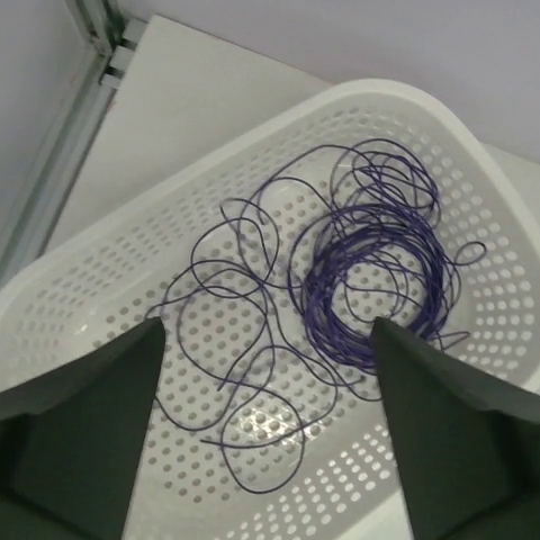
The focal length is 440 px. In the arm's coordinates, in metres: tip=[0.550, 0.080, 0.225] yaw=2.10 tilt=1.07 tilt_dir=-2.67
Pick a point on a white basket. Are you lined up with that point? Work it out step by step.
White basket: at (84, 293)
Where the gripper would land if it went straight down: (246, 343)
Offset right in the picture ≈ -0.118 m
Offset up in the picture ≈ 0.036 m
Picture right, in the arm's axes = (cos(yaw), sin(yaw)) = (cos(2.10), sin(2.10)) = (-0.505, 0.863)
Picture up, in the arm's axes = (-sin(yaw), cos(yaw)) = (-0.863, -0.505)
Move = offset right * picture right + offset up * picture up = -0.118 * (-0.505, 0.863) + 0.036 * (-0.863, -0.505) = (0.029, -0.120) m
Target = tip + move = (0.550, 0.080) + (0.029, -0.120) = (0.579, -0.040) m
Distance to move = sqrt(0.029^2 + (-0.120)^2) = 0.123 m
Lined up (within 0.02 m)? 0.123 >= 0.02, so no
